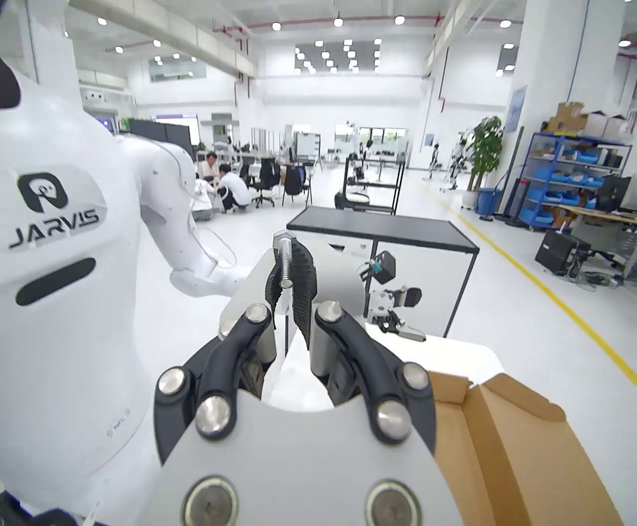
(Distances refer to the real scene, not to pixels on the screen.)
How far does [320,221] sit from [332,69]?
22.035 ft

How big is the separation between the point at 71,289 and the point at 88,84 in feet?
24.622

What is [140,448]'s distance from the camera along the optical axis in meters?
0.331

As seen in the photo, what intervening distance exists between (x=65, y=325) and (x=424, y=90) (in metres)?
7.640

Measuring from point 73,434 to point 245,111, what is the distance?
697.6 centimetres

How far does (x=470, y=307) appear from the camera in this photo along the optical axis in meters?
2.034

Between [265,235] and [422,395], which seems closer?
[422,395]

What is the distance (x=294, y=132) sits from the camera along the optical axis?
5.881 meters

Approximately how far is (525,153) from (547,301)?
3.000 meters

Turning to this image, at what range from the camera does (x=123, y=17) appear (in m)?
3.770

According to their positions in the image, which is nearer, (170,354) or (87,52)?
(170,354)

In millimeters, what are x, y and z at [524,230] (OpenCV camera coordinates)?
(3844, -420, 3918)

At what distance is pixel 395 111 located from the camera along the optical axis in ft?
19.667

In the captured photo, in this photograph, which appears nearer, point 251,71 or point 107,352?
point 107,352

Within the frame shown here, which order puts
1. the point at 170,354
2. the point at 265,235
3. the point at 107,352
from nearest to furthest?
the point at 107,352, the point at 170,354, the point at 265,235

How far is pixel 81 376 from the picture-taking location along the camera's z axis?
25.8 cm

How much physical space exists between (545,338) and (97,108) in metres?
8.249

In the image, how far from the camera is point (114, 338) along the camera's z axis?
0.979 feet

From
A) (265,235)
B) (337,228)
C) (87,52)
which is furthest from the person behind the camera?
(87,52)

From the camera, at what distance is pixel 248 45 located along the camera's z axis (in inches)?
230.08

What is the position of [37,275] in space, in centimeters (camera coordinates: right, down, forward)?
(-21.2, 1.6, 18.0)

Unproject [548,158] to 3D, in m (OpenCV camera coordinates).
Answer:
(3.930, -1.559, 3.499)

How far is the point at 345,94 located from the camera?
5996mm
